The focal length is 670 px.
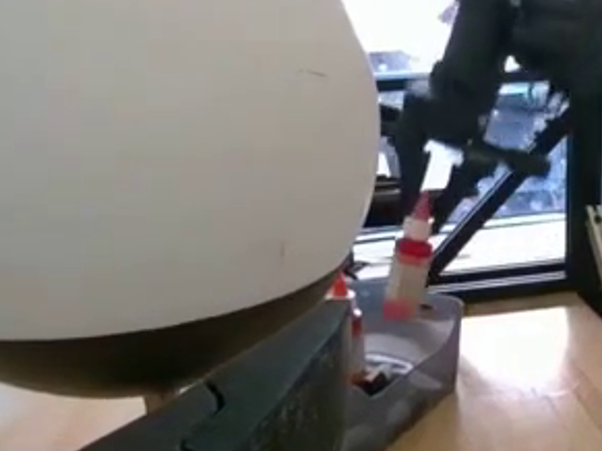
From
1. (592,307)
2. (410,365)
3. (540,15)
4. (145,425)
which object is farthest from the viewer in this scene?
(592,307)

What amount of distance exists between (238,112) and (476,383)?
1.695 feet

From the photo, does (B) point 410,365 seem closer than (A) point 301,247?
No

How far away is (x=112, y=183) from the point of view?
205 millimetres

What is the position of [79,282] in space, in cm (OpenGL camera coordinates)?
(-6.3, -1.7, -20.9)

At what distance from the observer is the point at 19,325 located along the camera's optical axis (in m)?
0.213

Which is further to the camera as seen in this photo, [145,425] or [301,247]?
[301,247]

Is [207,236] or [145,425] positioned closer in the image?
[145,425]

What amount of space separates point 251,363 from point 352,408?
1.570ft

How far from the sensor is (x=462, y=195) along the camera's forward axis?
1.906 feet

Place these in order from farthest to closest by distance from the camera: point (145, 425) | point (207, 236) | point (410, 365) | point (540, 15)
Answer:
point (410, 365), point (540, 15), point (207, 236), point (145, 425)

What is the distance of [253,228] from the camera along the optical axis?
21.8 cm

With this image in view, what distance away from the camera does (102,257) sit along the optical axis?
20.8cm

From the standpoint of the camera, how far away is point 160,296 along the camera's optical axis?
0.696ft

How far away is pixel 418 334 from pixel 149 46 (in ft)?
1.613

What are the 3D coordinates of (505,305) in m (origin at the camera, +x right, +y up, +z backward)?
(0.262, -0.102, -0.828)

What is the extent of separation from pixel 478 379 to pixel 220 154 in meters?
0.524

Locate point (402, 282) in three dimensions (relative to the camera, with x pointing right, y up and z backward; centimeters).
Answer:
(9.7, -5.4, -63.0)

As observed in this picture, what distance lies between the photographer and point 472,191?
57.6 cm

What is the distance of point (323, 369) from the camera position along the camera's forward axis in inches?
3.46

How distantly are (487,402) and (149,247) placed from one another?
48.9 cm

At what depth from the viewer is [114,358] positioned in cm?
22.8

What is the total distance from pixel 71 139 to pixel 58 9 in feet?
0.123
